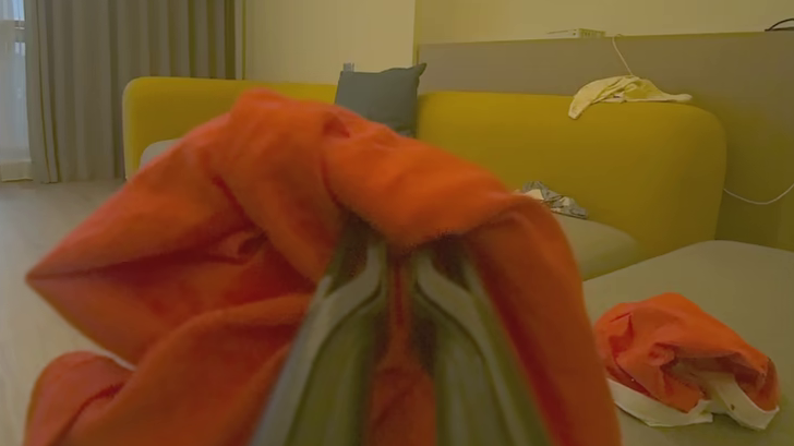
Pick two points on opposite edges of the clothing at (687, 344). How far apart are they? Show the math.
Real span ≈ 11.4 cm
Edge pixels: (684, 423), (689, 301)
Apparent span = √((689 - 684)² + (423 - 301)²) = 122 px
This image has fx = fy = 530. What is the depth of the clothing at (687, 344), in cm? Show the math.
Depth = focal length · real span / apparent span = 530 · 11.4 / 122 = 49.5 cm
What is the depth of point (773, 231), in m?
1.458
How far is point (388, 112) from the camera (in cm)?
200.9
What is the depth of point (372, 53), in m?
2.722
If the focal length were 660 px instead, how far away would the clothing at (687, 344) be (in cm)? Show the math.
Depth = focal length · real span / apparent span = 660 · 11.4 / 122 = 61.7 cm
